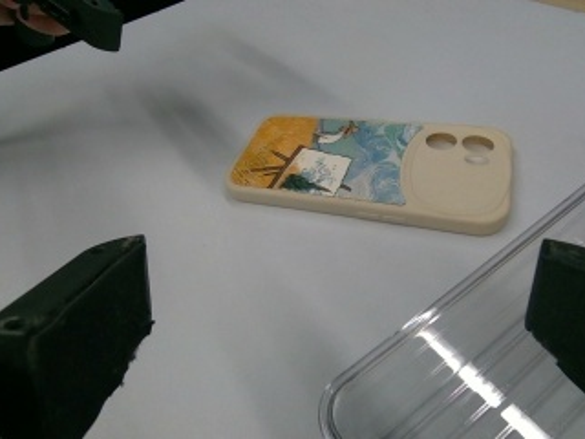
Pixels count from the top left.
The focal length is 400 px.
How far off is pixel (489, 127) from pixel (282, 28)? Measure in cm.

Approximately 26.6 cm.

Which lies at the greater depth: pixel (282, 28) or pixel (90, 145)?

Pixel (282, 28) is farther.

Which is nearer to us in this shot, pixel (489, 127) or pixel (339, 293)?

Pixel (339, 293) is nearer.

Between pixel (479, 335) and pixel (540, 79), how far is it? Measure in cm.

About 21.3 cm.

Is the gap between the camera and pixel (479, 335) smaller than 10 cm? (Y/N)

N

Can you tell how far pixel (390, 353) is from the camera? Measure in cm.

Around 17.6 cm.

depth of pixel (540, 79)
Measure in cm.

The depth is 28.5 cm.

